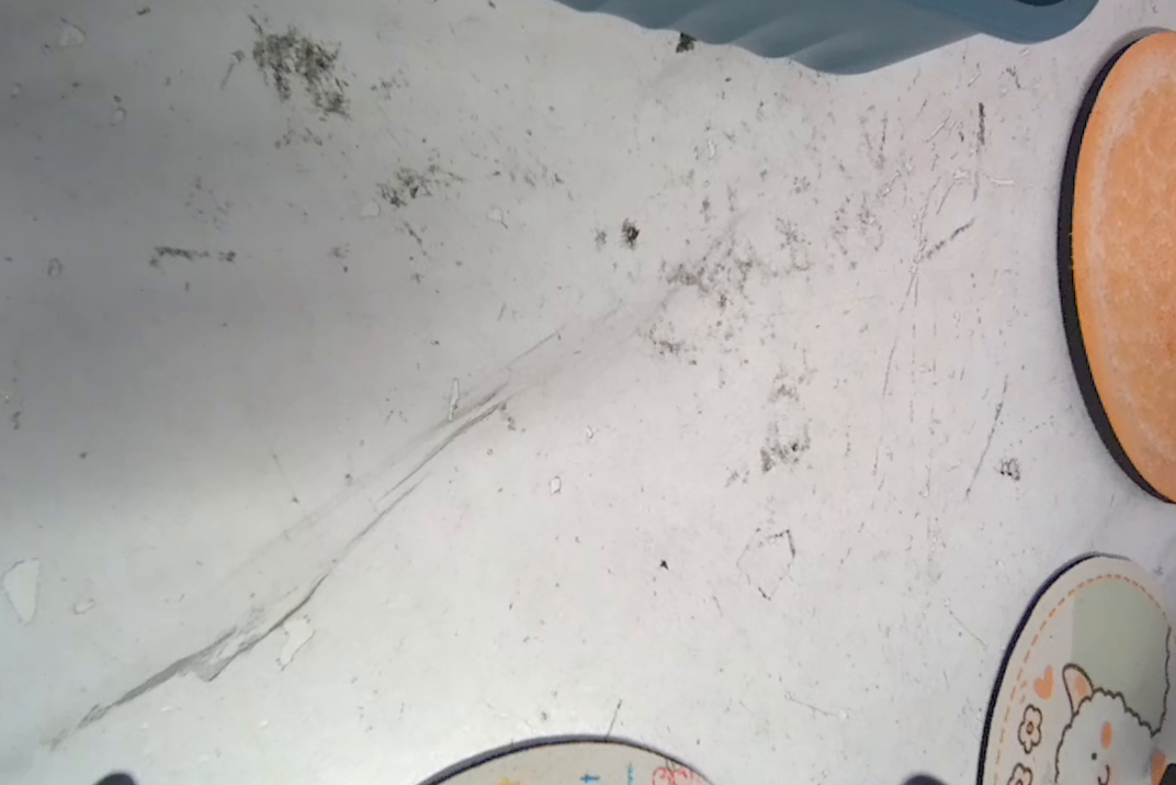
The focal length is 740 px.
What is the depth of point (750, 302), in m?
0.236
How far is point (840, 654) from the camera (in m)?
0.251
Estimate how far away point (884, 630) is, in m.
0.262
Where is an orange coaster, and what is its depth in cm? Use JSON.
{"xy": [1172, 213], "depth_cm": 35.6}
